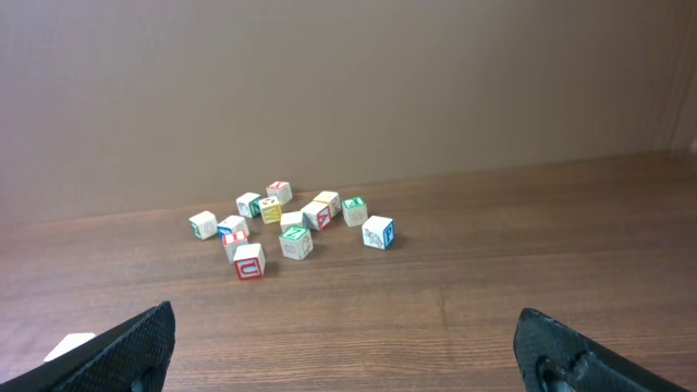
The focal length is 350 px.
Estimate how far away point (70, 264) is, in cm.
52.2
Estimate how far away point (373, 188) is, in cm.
61.7
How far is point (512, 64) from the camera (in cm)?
54.9
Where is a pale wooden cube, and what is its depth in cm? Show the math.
Location: (296, 239)
Edges: (293, 226), (299, 259)
Size in the image = √((299 − 293)² + (259 − 226)²) = 34 px
Actual size ≈ 4.3 cm
Depth = focal length × actual size / size in the image = 350 × 4.3 / 34 = 44.3 cm
